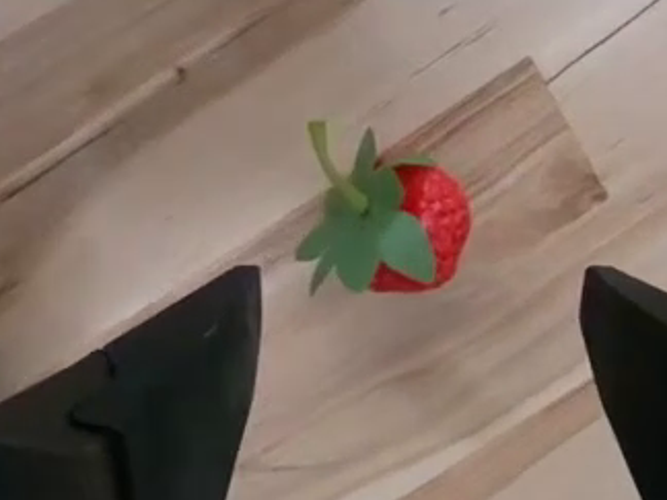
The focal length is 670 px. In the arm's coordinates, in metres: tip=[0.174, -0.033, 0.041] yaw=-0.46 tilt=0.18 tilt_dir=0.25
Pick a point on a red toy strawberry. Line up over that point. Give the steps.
Red toy strawberry: at (385, 239)
Spot straight below the gripper: (408, 250)
Error right in the picture ~ -0.004 m
Error up in the picture ~ 0.002 m
Picture right, in the arm's axes = (cos(yaw), sin(yaw)) = (cos(-0.46), sin(-0.46)) = (0.896, -0.444)
Picture up, in the arm's axes = (-sin(yaw), cos(yaw)) = (0.444, 0.896)
Move = error right * picture right + error up * picture up = -0.004 * (0.896, -0.444) + 0.002 * (0.444, 0.896) = (-0.003, 0.004) m
New position = tip + move = (0.174, -0.033) + (-0.003, 0.004) = (0.171, -0.029) m
Distance to move = sqrt((-0.003)**2 + 0.004**2) = 0.005 m
Lined up to begin with (within 0.02 m)? 0.005 < 0.02, so yes
